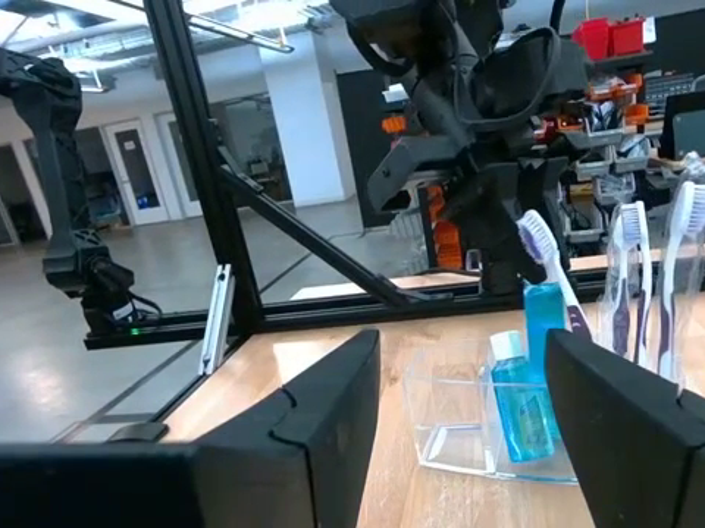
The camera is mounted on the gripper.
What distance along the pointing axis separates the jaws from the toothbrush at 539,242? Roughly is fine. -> Approximately 19 cm.
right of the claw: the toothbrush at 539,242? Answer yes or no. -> Yes.
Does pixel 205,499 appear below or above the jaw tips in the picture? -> Below.
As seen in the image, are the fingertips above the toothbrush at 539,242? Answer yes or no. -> No.
